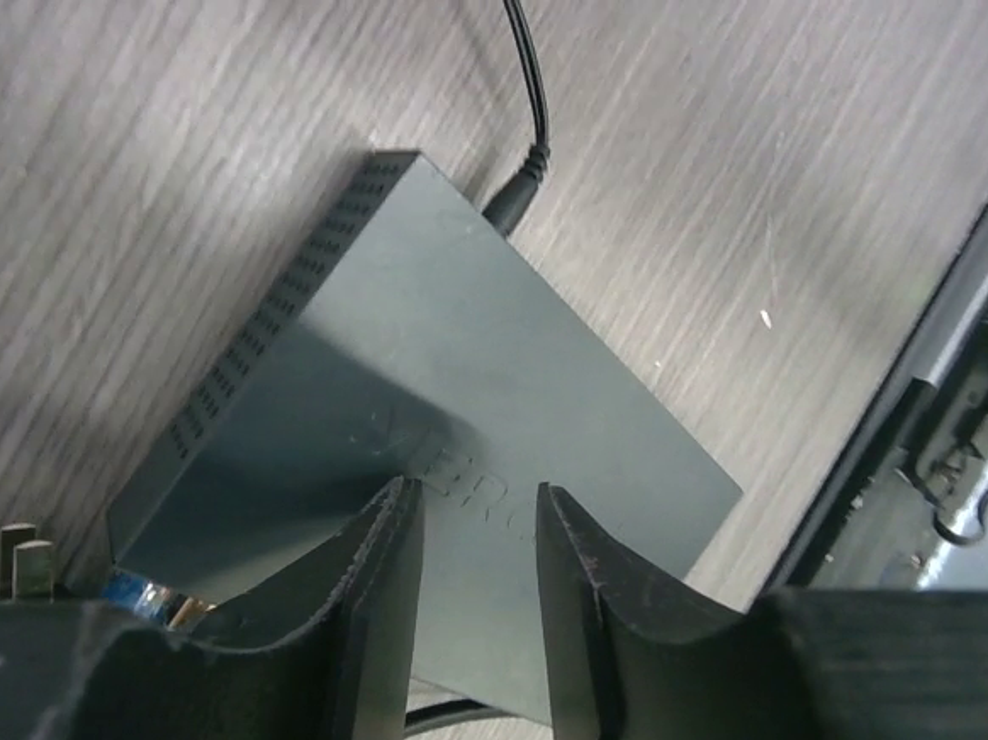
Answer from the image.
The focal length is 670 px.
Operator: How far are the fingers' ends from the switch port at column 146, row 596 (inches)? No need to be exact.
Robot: 3
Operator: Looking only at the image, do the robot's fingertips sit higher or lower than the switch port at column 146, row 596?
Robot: higher
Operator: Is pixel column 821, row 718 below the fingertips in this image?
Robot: yes
